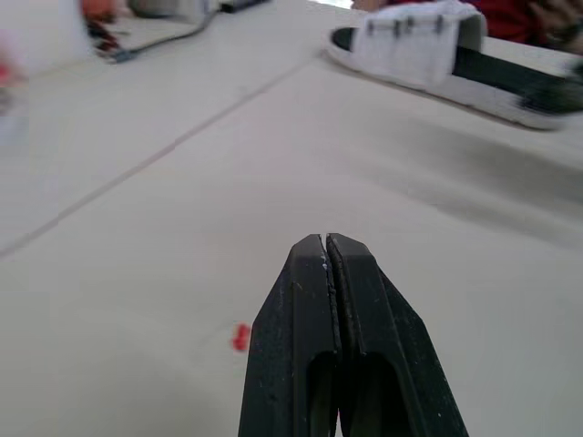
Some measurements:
The point at (428, 30) has a depth from the camera of 32cm.
In the real scene, the point at (208, 348) and the point at (334, 409) are separated by 9cm, point to point.
Between the point at (486, 102) and the point at (208, 348), the one closer to the camera is the point at (208, 348).
